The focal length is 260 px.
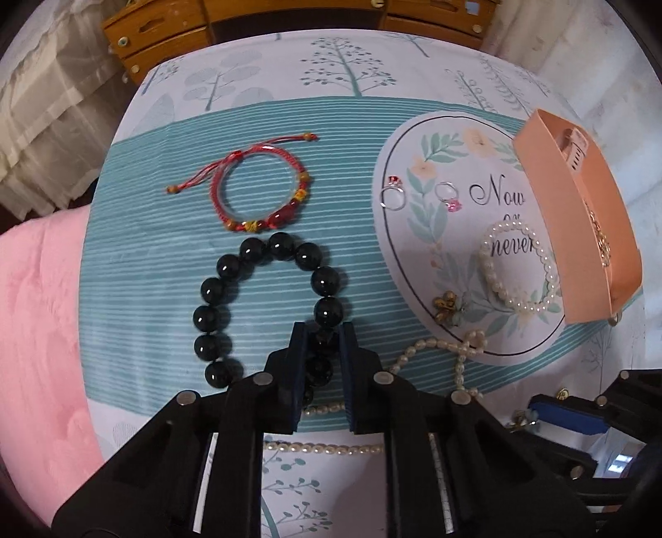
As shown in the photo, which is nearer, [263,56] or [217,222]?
[217,222]

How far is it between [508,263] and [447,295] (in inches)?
2.23

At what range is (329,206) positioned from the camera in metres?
0.149

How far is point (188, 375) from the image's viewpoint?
0.121 m

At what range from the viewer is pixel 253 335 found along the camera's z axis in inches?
5.08

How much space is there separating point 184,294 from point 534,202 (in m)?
0.268

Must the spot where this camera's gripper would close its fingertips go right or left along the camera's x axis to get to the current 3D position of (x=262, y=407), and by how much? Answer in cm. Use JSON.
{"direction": "left", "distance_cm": 1.9}

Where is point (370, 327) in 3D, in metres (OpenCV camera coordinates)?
(0.024, 0.036, 0.131)

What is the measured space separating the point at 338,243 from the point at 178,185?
11.9 centimetres

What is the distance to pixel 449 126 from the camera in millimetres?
171

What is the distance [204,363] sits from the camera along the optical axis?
12.4 cm

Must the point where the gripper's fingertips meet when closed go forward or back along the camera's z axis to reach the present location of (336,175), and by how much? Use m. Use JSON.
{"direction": "forward", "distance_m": 0.024}

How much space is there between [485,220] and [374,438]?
154 millimetres

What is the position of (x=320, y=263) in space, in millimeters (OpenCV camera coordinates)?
(-2, 2, 139)

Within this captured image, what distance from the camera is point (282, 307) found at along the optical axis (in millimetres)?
133

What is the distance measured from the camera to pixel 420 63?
0.197 metres

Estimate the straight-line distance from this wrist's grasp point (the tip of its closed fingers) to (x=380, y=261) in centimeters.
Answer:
4.7

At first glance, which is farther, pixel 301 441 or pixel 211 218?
pixel 211 218

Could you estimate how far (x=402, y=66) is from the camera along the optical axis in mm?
193

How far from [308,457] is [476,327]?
123 mm

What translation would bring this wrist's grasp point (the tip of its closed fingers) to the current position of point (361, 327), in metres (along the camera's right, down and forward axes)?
(0.020, 0.001, 0.000)

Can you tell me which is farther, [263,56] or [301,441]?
[263,56]

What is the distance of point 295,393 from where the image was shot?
7.1cm

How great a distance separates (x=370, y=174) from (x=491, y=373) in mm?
150

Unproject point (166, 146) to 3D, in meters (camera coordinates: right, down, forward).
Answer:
(-0.129, -0.092, 0.163)
